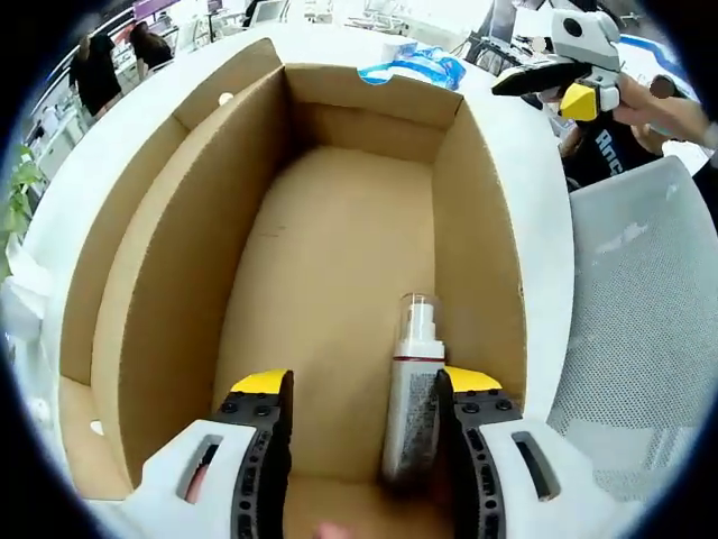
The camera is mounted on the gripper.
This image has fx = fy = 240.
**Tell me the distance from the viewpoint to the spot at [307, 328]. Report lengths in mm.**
Its depth is about 147 mm.

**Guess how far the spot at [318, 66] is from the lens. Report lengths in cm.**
It's roughly 13.3 cm from the lens.

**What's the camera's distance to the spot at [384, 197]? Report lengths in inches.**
The spot at [384, 197] sits about 7.7 in away.

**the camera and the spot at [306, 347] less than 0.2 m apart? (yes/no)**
Yes.

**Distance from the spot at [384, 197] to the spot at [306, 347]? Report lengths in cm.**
Around 13.4 cm.

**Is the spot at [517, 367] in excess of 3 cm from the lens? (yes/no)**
Yes.

